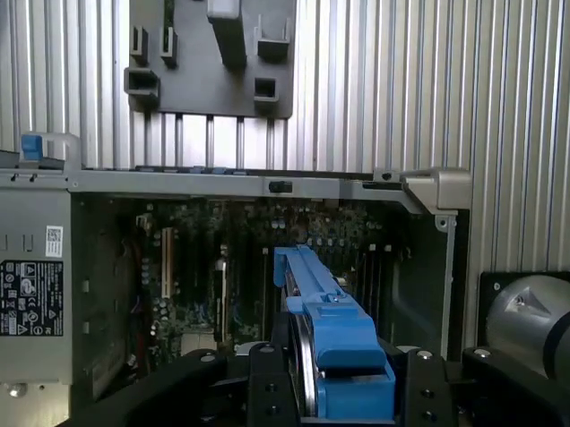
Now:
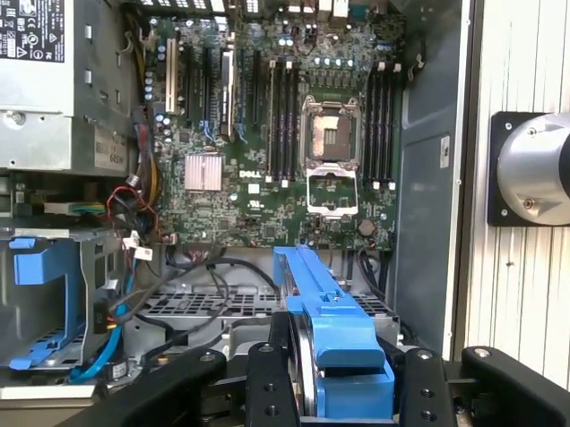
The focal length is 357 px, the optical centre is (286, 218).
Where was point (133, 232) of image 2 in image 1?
hidden
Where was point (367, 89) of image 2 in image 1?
[358, 263]
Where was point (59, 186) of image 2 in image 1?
hidden
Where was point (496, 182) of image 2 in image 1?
[485, 336]
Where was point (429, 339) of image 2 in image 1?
out of view
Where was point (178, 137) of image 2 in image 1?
[175, 315]
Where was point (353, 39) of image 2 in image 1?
[345, 216]
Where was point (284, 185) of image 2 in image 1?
hidden
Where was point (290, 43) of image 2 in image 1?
[283, 226]
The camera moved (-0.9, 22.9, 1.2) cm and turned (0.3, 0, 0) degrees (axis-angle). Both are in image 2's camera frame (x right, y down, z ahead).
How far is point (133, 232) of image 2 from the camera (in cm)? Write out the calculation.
In image 1: hidden, so can't triangulate
Depth ≈ 39.5 cm
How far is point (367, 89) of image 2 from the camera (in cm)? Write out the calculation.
In image 1: (358, 263)
Lens distortion: small
With the camera's turn undone = (358, 263) rotated by (-0.3, 0, 0) degrees = (358, 265)
Parallax in y = 265 - 89 = 176 px
Pixels from centre = 265 - 218 = 47 px
Depth = (focal length × move down - pixels from centre × move ahead) / parallax = (357 × 22.9 - 47 × 1.2) / 176 = (8175.3 - 56.4) / 176 = 8118.9 / 176 = 46.1 cm
